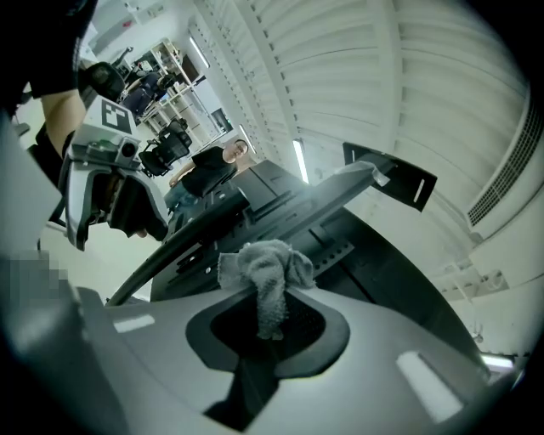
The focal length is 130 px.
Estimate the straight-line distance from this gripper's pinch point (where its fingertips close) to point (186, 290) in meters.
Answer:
0.204

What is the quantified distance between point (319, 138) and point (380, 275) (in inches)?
89.10

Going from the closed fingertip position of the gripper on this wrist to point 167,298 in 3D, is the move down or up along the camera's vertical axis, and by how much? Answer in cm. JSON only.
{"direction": "down", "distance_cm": 12.1}

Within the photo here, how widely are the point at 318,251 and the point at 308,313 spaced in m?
0.203

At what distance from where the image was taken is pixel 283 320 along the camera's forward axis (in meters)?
0.087

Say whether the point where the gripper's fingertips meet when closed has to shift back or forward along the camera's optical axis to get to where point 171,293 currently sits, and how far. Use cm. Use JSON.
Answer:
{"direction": "forward", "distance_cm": 10.0}

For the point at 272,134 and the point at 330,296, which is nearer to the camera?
the point at 330,296

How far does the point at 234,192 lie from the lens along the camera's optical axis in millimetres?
264

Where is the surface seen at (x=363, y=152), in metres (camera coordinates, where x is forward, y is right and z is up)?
(0.278, 0.240, 0.170)

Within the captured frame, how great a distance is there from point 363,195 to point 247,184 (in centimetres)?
187.5

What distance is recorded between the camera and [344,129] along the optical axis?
1.321m

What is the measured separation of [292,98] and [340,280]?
2.544m

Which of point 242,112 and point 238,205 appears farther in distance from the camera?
point 242,112

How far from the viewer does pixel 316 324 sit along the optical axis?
0.197ft

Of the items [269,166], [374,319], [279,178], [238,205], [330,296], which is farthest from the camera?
[269,166]

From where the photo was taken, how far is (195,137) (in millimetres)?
3710

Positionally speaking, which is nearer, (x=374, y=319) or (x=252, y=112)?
(x=374, y=319)

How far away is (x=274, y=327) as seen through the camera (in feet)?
0.280

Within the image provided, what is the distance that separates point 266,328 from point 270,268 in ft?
0.172

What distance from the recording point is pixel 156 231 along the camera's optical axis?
11.1 centimetres

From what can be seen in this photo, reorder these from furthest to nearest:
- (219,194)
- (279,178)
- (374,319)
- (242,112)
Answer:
(242,112) > (279,178) > (219,194) > (374,319)

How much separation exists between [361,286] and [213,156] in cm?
167.2

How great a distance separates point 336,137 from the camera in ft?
5.043

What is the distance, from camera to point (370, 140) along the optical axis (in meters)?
1.109

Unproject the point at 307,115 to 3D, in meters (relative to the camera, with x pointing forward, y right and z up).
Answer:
(1.704, 0.552, 1.623)

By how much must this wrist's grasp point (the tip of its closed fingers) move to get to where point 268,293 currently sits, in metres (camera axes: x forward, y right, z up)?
(-0.019, 0.004, -0.005)

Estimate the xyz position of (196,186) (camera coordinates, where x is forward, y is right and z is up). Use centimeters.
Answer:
(138.3, -90.4, 36.0)
